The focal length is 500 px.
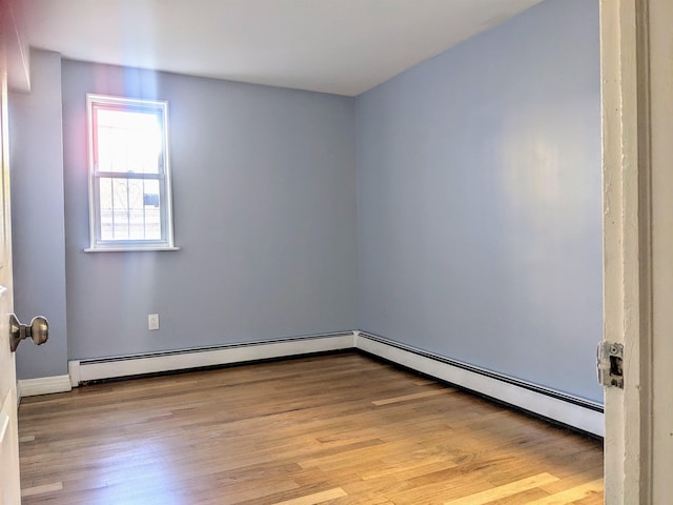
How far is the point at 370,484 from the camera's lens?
205 centimetres

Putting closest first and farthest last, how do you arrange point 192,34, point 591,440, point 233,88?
point 591,440
point 192,34
point 233,88

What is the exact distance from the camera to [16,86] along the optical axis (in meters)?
3.12

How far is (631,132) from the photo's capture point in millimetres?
540

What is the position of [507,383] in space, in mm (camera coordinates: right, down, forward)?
(1014, 777, 2971)

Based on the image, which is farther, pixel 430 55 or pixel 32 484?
pixel 430 55

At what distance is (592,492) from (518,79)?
7.02 feet

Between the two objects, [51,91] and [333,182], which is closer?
[51,91]

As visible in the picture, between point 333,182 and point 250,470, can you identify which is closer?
point 250,470

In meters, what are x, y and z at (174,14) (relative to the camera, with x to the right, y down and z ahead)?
(-0.92, -1.35, 2.83)

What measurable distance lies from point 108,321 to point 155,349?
0.40m

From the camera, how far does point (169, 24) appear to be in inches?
116

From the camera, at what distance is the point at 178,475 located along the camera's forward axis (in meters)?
2.15

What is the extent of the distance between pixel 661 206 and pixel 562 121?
2.38m

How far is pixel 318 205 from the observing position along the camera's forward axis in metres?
4.41

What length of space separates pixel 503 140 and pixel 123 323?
293 cm

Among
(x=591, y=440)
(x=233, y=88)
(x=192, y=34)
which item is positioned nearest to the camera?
(x=591, y=440)

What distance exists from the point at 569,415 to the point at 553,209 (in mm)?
1073

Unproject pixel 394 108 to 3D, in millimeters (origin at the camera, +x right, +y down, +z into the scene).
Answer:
(465, -1144, 3992)

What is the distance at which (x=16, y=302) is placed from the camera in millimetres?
3256

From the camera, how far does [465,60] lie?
3266 mm

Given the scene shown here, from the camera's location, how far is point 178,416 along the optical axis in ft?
9.45

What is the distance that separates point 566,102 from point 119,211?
308 centimetres
